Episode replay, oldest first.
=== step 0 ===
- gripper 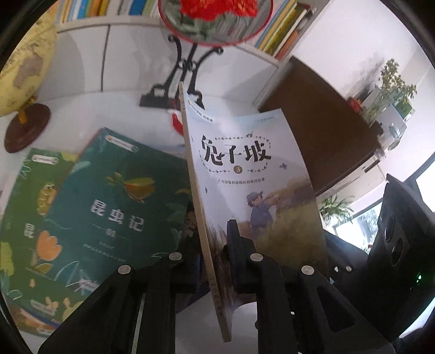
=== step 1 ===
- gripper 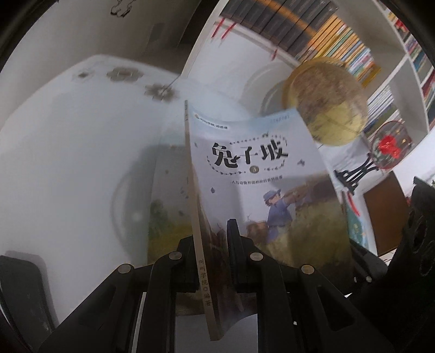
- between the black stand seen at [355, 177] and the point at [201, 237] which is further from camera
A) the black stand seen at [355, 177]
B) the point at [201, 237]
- A)
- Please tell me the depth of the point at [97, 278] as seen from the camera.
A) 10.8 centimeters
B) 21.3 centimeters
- A)
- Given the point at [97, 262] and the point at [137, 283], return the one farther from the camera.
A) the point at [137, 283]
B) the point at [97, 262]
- B)
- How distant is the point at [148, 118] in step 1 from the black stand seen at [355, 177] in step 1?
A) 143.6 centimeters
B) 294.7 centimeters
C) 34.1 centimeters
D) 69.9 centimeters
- D)
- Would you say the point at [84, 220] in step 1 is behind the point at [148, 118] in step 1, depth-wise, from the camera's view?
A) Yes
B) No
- B)
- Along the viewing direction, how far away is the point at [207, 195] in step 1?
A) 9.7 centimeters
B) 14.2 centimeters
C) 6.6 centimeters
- B)
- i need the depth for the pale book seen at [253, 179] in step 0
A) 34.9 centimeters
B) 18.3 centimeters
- B)
